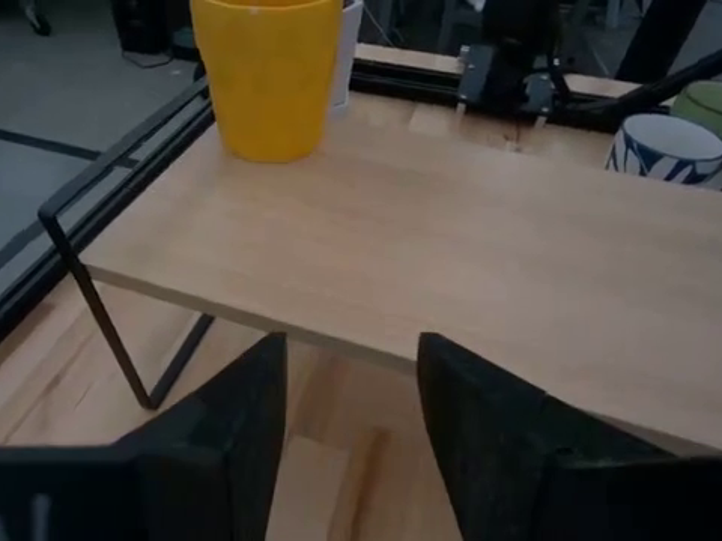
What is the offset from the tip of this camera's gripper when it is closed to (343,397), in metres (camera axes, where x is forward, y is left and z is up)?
(0.254, 0.014, -0.075)

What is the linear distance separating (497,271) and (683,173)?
0.29m

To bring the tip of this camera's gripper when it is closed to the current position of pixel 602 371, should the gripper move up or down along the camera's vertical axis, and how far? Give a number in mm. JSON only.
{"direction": "down", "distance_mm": 24}

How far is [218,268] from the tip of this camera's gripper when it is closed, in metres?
0.15

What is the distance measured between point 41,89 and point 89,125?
1.811 feet

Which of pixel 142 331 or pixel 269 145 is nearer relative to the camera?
pixel 269 145

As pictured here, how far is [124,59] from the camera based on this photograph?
2894 mm

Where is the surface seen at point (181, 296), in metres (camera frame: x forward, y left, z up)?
(0.234, 0.089, -0.013)

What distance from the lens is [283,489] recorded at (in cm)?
31.1

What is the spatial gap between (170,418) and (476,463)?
0.159 feet

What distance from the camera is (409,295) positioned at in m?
0.24

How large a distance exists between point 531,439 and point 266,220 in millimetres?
230

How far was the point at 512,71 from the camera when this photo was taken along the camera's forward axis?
0.67m

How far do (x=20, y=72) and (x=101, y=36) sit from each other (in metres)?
0.64

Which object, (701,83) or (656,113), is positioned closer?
(701,83)

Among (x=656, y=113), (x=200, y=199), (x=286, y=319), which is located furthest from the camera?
(x=656, y=113)

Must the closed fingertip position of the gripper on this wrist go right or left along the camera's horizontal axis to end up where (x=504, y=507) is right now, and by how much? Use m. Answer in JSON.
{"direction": "right", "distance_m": 0.021}

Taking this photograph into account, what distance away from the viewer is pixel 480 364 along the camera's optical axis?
0.298 feet

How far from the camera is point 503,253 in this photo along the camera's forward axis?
0.900 ft

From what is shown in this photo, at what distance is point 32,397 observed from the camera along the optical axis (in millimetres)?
335

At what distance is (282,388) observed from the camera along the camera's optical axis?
0.305 ft

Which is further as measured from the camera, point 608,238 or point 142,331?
point 142,331

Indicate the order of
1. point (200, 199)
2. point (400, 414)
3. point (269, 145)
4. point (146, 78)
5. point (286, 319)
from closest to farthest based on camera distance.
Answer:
1. point (286, 319)
2. point (200, 199)
3. point (269, 145)
4. point (400, 414)
5. point (146, 78)

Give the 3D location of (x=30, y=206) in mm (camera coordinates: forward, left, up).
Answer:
(1886, 1363, 265)

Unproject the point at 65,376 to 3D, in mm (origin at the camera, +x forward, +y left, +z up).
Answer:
(351, 226, -81)

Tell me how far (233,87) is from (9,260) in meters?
1.83

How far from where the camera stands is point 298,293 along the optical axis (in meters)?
0.24
